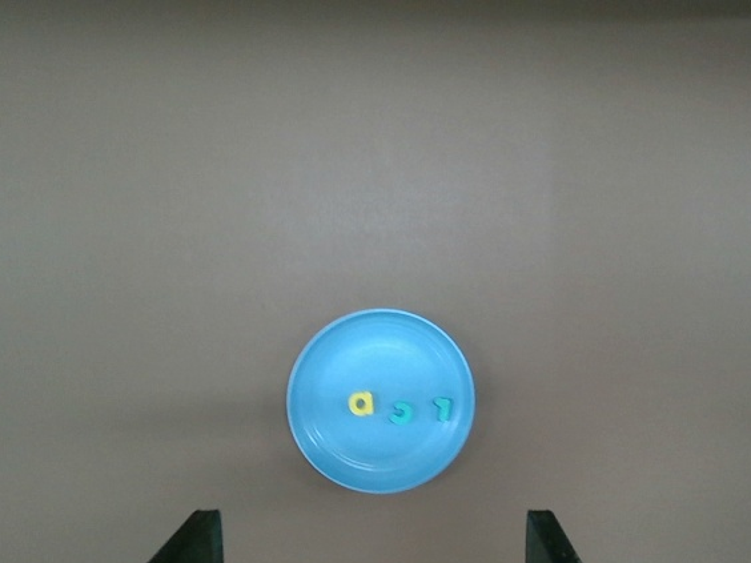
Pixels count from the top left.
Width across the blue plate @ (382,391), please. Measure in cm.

Maybe 19.9 cm.

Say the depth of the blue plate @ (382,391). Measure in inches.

About 22.3 in.

